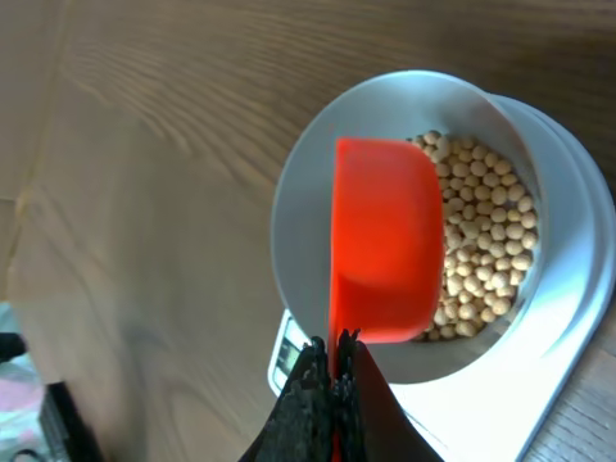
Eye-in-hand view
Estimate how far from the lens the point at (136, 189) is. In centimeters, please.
48.4 centimeters.
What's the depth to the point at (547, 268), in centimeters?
15.8 centimeters.
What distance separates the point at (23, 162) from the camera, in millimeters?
766 millimeters.
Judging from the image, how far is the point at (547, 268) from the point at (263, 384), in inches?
9.0 inches.
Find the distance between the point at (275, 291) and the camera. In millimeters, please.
318 millimeters.
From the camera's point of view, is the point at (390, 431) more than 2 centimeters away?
Yes.
